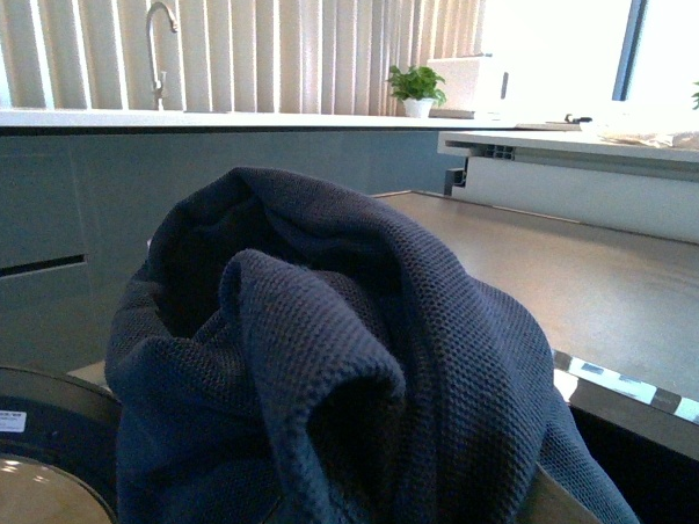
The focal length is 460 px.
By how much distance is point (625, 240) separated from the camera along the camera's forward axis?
634mm

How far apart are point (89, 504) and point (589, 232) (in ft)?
2.394

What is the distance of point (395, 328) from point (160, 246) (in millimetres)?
89

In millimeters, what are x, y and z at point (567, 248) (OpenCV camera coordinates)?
(276, -17, 583)

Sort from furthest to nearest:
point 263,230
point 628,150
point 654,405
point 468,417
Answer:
point 628,150, point 654,405, point 263,230, point 468,417

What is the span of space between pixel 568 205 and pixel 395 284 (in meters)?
0.757

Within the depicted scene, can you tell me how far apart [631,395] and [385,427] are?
0.821 ft

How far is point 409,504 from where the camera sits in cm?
6.0

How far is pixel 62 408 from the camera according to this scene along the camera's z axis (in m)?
0.486

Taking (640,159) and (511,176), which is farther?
(511,176)

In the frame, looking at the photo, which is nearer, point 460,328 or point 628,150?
point 460,328

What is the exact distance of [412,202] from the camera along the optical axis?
2.693ft

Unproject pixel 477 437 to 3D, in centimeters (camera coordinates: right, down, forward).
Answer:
(1.7, 2.4, 6.2)

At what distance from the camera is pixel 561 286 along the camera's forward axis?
44.3 cm

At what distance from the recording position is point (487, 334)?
6.8 cm

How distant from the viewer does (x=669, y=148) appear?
0.629 metres

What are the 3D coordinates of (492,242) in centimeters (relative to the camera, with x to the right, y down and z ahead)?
(18.2, -2.4, 59.0)

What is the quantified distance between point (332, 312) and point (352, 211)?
0.028m

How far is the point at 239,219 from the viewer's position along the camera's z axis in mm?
126

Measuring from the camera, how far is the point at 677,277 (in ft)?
1.608

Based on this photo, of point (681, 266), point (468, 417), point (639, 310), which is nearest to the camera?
point (468, 417)

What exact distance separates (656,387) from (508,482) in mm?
265

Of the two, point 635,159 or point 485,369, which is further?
point 635,159
